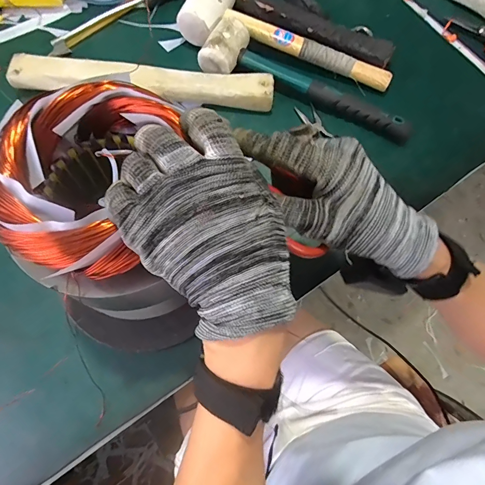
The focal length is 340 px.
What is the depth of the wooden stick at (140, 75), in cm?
44.4
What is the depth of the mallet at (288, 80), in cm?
43.8
